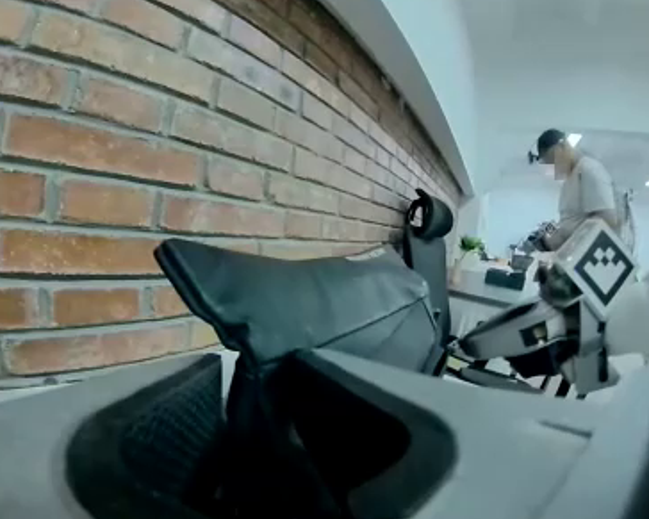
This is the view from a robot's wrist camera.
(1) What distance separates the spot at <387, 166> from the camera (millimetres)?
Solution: 853 mm
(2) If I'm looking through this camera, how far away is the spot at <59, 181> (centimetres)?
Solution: 17.7 cm
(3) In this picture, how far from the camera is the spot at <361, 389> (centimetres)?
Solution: 7.6 cm
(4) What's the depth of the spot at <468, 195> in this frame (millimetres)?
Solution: 2467 mm
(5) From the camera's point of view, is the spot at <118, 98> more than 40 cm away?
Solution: no
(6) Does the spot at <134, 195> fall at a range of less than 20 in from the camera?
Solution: yes
